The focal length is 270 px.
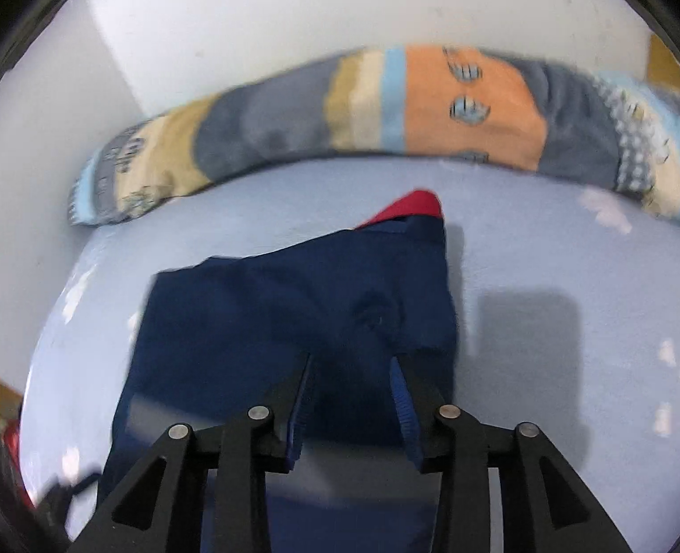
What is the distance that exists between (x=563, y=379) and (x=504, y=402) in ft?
0.197

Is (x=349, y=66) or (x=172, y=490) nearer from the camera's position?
(x=172, y=490)

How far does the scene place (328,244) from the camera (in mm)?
211

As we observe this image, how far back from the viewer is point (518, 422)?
0.505 feet

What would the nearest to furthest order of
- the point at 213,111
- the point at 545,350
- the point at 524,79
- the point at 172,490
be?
the point at 172,490
the point at 545,350
the point at 524,79
the point at 213,111

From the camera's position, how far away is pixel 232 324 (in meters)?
0.198

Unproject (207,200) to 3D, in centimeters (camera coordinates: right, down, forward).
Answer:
(-20.9, -12.0, 38.7)

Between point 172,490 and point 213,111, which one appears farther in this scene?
point 213,111

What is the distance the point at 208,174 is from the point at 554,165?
497mm

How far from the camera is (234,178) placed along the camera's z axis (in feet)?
1.313

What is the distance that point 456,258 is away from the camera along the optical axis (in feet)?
0.798

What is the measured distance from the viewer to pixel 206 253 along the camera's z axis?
0.320 meters

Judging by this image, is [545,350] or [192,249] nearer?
[545,350]

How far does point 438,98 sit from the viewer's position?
0.818 feet

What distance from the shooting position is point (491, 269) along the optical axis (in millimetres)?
228

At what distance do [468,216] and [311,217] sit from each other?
6.85 inches

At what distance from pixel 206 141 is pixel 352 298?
1.139ft

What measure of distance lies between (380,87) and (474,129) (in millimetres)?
117

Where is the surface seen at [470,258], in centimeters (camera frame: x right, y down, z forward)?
(12.2, -1.7, 23.9)

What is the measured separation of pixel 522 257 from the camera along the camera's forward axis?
22.7cm

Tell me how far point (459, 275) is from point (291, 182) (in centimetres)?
24.5

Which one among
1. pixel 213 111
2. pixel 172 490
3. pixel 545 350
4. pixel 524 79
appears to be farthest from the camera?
pixel 213 111

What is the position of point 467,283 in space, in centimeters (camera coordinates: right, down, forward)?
(11.3, 0.6, 22.7)
